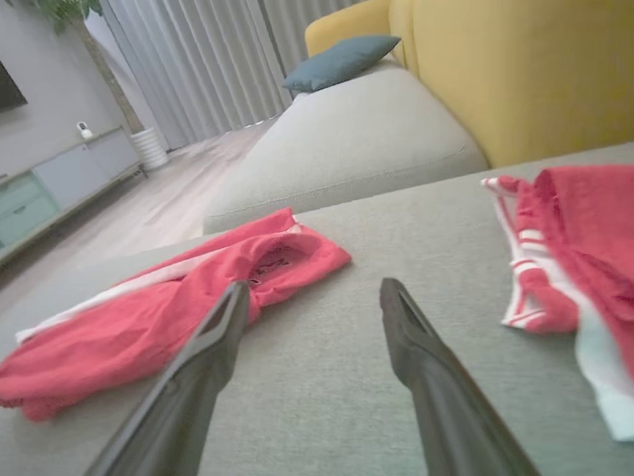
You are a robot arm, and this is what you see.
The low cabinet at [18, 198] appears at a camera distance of 192 cm.
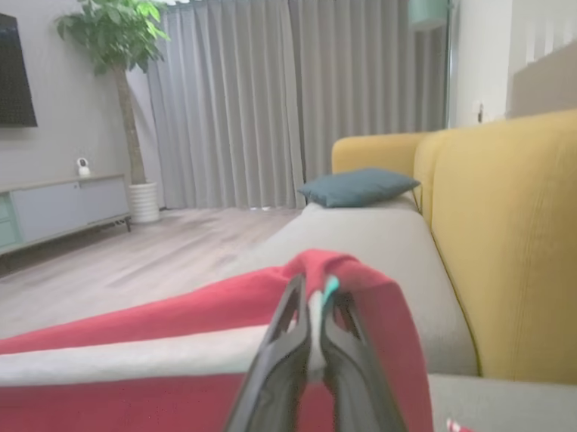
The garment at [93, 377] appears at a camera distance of 13 cm.
